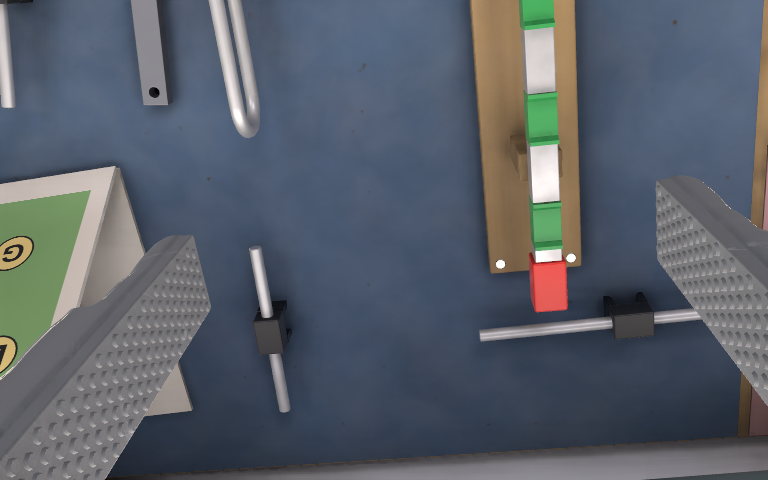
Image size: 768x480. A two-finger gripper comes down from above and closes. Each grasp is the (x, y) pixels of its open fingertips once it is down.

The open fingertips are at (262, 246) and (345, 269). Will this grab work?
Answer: No

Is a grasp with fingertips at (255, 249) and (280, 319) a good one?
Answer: No

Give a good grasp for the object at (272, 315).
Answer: [[248, 291], [290, 288]]

